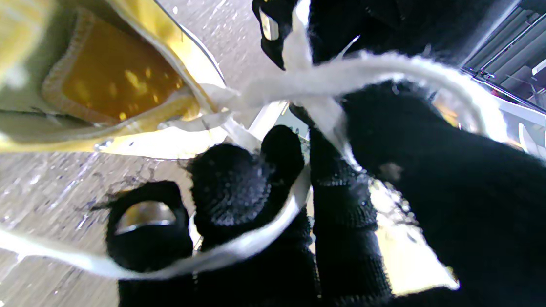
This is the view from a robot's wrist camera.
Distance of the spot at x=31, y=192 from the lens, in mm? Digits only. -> 134
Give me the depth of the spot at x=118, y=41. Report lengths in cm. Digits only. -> 10.5
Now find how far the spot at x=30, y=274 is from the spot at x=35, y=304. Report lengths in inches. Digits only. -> 1.6
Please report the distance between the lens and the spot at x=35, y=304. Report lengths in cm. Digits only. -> 18.0
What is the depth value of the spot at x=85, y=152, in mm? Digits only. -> 159
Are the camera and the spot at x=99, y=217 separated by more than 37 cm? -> Nope.
